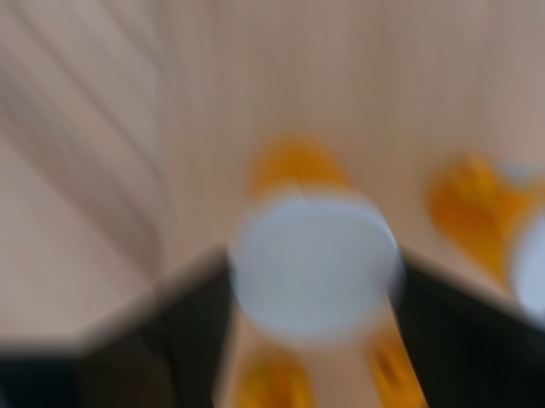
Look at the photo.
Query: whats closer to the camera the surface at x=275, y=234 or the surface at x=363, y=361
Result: The surface at x=275, y=234.
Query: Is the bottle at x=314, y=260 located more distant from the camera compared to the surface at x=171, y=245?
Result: No.
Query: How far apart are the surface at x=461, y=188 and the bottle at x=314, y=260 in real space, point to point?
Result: 9.7 cm.
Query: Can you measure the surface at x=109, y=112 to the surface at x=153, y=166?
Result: 3.6 cm.
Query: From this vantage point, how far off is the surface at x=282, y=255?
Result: 8.9 cm.
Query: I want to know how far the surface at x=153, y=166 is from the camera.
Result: 20.6 cm.
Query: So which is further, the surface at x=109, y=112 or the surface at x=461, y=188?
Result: The surface at x=109, y=112.
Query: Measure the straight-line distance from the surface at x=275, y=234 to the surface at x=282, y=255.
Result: 0.6 cm.
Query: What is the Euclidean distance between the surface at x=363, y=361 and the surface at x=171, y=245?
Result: 11.7 cm.
